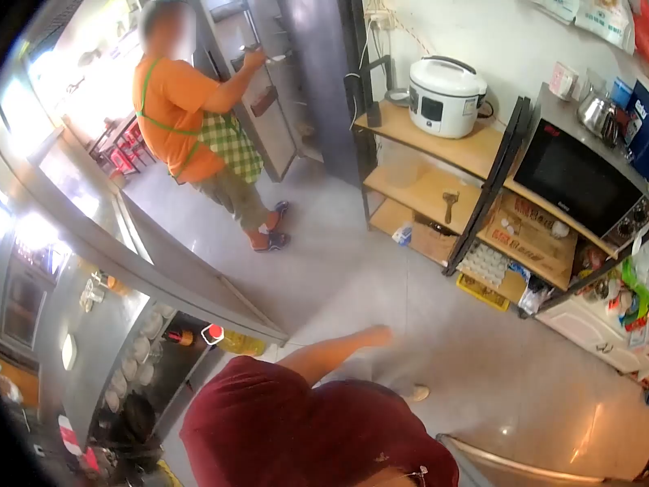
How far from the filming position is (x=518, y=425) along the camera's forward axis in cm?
91.8

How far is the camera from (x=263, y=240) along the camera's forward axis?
1.648 meters

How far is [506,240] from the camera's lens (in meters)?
0.834

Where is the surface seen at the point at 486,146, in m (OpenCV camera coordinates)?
(0.589, -0.362, 0.729)

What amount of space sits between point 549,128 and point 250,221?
1438mm

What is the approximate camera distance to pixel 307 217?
1.756m

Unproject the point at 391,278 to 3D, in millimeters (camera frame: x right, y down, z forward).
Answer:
(407, 213, 1466)

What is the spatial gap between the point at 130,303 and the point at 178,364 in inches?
41.01

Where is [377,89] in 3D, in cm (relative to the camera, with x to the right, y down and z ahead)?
(21.9, -69.0, 94.7)

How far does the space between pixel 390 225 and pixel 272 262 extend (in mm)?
818

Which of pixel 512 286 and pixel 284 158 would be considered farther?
pixel 284 158

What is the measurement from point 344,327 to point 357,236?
0.579 m

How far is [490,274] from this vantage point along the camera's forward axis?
3.862 ft

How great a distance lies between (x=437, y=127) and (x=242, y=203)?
3.331ft

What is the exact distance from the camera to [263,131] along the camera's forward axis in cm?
150.6

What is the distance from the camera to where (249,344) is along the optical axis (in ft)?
4.301

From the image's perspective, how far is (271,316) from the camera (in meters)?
1.518

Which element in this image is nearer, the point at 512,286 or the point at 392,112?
the point at 392,112

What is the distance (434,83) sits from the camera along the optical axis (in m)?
0.605

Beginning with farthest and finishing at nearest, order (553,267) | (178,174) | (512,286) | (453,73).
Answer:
1. (512,286)
2. (178,174)
3. (553,267)
4. (453,73)

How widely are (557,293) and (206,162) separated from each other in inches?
68.03

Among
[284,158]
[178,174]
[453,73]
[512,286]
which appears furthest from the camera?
[284,158]
